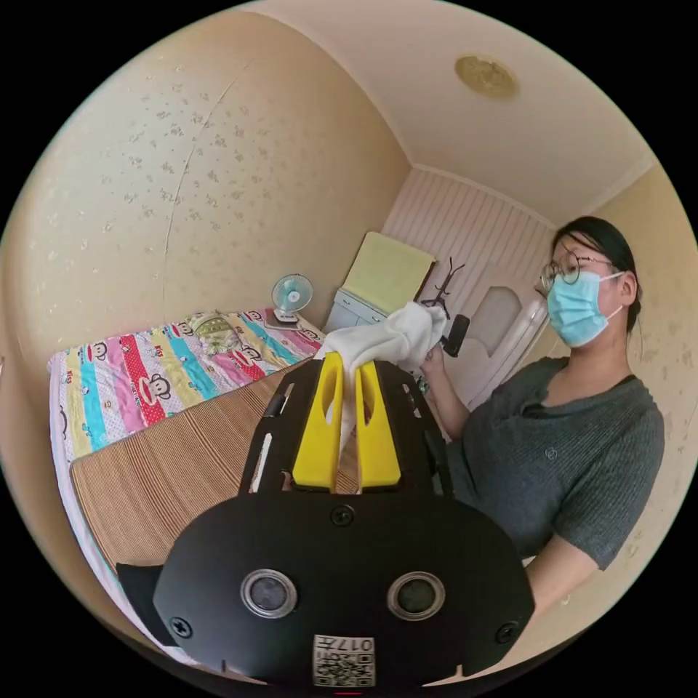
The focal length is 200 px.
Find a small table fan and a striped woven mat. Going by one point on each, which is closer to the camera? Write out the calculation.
Small table fan: pixel (291, 294), depth ≈ 143.7 cm
Striped woven mat: pixel (182, 458), depth ≈ 49.7 cm
Depths: 49.7 < 143.7
Closer to the camera: striped woven mat
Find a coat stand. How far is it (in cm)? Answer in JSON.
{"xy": [442, 287], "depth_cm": 212.3}
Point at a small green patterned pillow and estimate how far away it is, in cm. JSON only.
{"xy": [211, 325], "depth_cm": 106.8}
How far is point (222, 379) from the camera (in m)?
0.874
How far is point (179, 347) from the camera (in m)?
0.876
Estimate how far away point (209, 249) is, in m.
0.950
